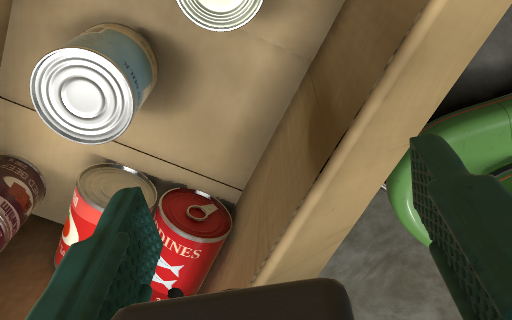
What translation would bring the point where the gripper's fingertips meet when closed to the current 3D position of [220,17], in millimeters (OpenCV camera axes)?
(-32, -109, 136)

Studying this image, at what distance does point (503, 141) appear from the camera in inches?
36.30

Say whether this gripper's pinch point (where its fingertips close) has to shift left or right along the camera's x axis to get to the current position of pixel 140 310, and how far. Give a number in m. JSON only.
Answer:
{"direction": "left", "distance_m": 0.023}

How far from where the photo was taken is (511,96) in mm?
934

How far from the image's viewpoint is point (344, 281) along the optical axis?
1472 mm

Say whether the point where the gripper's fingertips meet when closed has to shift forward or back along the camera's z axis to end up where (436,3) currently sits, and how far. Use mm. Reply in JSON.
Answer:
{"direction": "forward", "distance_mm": 41}

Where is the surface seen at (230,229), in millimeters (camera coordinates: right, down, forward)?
(-24, 66, 409)

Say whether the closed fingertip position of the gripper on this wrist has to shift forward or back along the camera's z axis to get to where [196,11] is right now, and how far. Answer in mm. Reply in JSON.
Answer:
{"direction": "forward", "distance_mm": 134}

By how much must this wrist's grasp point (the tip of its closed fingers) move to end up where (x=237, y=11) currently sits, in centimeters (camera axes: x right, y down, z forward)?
(-2.0, -11.2, 13.4)

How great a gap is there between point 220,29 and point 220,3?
17 mm

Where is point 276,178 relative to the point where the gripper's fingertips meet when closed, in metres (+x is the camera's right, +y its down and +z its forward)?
(0.008, 0.002, 0.178)

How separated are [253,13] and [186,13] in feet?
0.147

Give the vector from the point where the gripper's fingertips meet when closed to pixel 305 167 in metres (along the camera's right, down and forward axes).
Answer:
(0.024, -0.008, 0.121)

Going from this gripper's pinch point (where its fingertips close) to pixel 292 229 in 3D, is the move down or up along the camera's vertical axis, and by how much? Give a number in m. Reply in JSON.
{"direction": "down", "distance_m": 0.029}

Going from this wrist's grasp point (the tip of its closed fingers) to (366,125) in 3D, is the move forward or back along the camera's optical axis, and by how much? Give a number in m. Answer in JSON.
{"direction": "forward", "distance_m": 0.071}

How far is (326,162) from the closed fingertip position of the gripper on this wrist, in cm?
9.6

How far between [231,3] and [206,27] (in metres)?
0.023

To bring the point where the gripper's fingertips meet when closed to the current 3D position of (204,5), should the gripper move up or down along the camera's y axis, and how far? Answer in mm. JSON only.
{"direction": "up", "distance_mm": 116}

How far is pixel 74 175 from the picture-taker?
0.435 metres

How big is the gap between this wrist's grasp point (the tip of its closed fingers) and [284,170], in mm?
166
